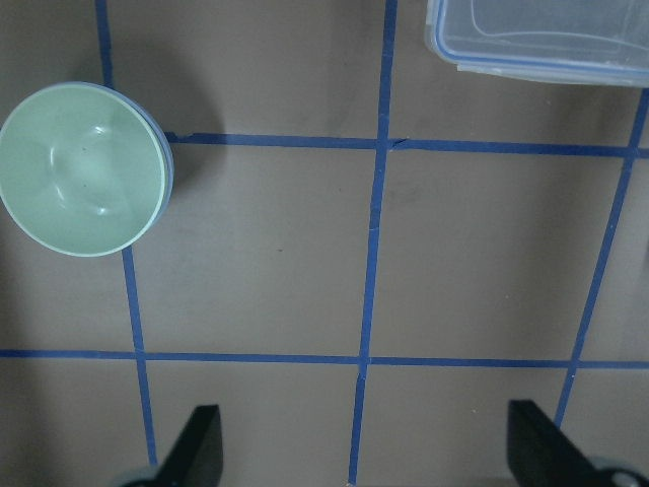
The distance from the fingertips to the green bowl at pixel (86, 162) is 37 centimetres.
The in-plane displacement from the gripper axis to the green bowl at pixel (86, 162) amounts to 23 centimetres left and 10 centimetres up.
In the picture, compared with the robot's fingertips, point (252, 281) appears higher.
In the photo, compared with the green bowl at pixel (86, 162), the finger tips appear lower.
